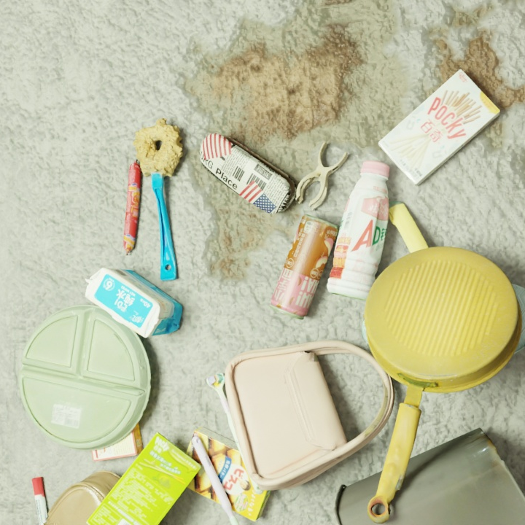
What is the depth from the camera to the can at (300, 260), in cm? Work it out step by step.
Edges: (322, 219), (286, 313)
Physical size parallel to the image plane ≈ 14.9 cm
Size in the image = sqrt((322 - 286)^2 + (313 - 219)^2) = 101 px
Focal length ≈ 670 px
Distance from the camera = focal length * physical size / size in the image = 670 * 14.9 / 101 = 98.8 cm
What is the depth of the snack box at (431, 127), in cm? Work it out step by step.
Edges: (395, 165), (481, 89)
Physical size parallel to the image plane ≈ 16.4 cm
Size in the image = sqrt((481 - 395)^2 + (165 - 89)^2) = 115 px
Distance from the camera = focal length * physical size / size in the image = 670 * 16.4 / 115 = 95.5 cm
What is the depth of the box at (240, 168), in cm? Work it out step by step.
Edges: (202, 144), (289, 203)
Physical size parallel to the image plane ≈ 15.8 cm
Size in the image = sqrt((289 - 202)^2 + (203 - 144)^2) = 105 px
Distance from the camera = focal length * physical size / size in the image = 670 * 15.8 / 105 = 100.8 cm
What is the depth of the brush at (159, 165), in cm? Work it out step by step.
Edges: (147, 127), (177, 278)
Physical size parallel to the image plane ≈ 24.2 cm
Size in the image = sqrt((177 - 147)^2 + (278 - 127)^2) = 154 px
Distance from the camera = focal length * physical size / size in the image = 670 * 24.2 / 154 = 105.3 cm
